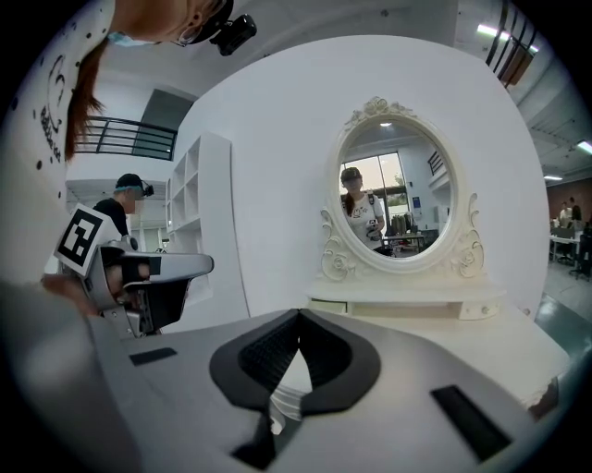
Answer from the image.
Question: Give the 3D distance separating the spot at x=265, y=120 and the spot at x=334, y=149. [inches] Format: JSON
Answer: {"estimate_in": 23.7}

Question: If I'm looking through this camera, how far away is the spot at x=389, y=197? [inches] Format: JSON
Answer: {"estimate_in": 18.5}

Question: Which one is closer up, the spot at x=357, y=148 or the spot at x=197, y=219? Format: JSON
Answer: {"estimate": "spot at x=357, y=148"}

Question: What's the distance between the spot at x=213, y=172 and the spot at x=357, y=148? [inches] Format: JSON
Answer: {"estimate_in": 35.7}

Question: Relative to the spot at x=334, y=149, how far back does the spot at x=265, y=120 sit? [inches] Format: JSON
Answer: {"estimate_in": 9.3}

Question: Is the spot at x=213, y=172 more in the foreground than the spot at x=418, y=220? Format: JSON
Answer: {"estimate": false}

